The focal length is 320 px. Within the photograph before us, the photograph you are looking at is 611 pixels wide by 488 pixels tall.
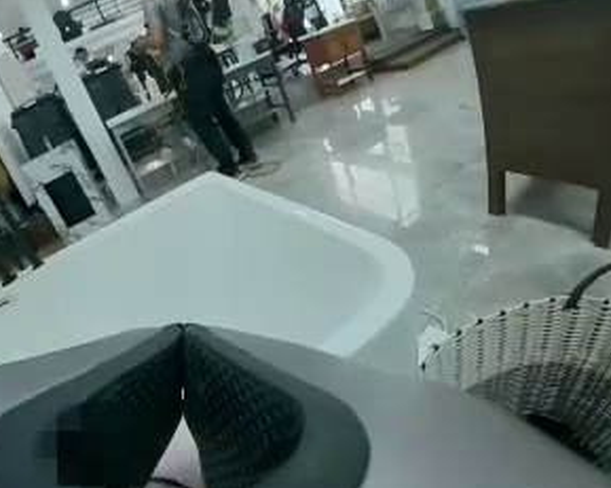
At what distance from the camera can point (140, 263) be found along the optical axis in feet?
2.624

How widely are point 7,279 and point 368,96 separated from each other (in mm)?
3405

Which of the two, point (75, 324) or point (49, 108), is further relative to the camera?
point (49, 108)

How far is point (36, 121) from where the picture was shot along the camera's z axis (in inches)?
84.50

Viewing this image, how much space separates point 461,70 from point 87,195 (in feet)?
11.948

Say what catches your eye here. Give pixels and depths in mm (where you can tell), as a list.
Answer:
- bathtub [189, 252]: 860 mm
- basket [609, 400]

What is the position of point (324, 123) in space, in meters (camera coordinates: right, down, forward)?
(0.214, -1.091, 2.908)

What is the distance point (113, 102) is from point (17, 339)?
2.737 metres

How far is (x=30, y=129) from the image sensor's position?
2139 millimetres

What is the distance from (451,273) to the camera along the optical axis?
1.142 meters

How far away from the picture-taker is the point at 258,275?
753mm

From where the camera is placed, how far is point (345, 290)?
1.680ft

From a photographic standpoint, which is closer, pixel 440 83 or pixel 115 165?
pixel 115 165

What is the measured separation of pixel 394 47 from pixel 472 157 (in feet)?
10.384

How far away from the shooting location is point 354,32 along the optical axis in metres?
3.372

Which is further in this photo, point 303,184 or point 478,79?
point 303,184

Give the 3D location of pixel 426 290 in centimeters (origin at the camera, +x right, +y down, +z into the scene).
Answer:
(39.6, 15.6, 111.6)

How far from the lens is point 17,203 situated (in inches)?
93.07
